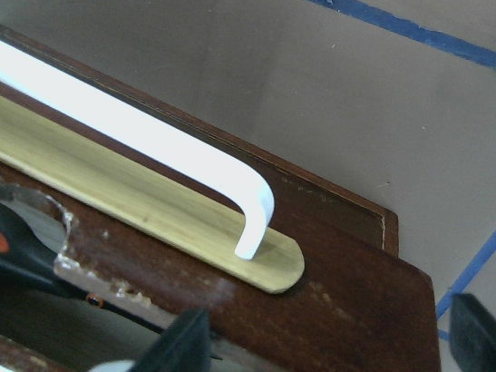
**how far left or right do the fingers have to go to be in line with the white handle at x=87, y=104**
left 78 millimeters

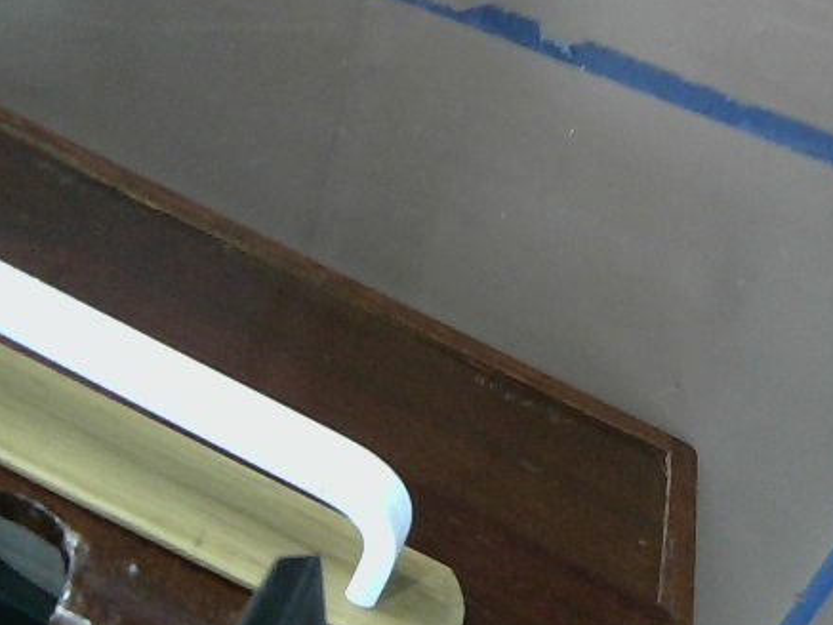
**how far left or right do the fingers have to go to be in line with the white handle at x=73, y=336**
left 108 millimeters

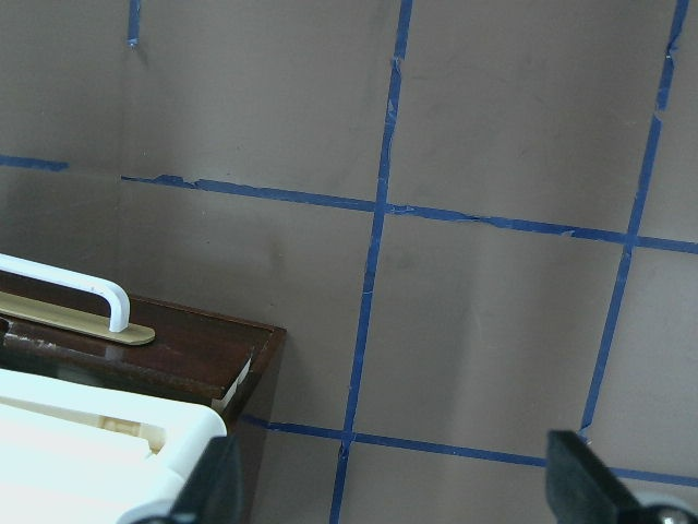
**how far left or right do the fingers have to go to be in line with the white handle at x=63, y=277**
left 205 millimeters

